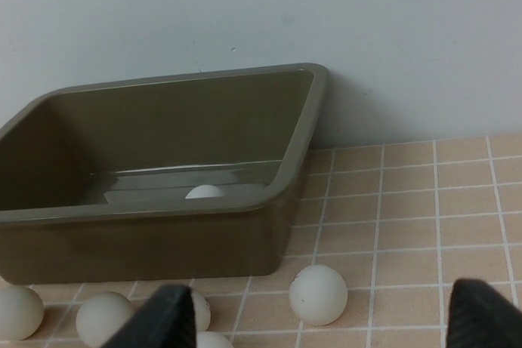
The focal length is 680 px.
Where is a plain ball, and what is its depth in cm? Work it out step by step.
Location: (15, 306)
Opposite edges: (14, 285), (14, 340)
Size in the image = 340 - 285 = 55 px
Actual size ≈ 3.9 cm
Depth = focal length · actual size / size in the image = 680 · 3.9 / 55 = 48.2 cm
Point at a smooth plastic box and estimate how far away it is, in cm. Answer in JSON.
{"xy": [122, 216], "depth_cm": 47.3}
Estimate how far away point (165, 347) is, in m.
0.097
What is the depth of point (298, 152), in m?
0.495
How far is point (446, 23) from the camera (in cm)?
59.5
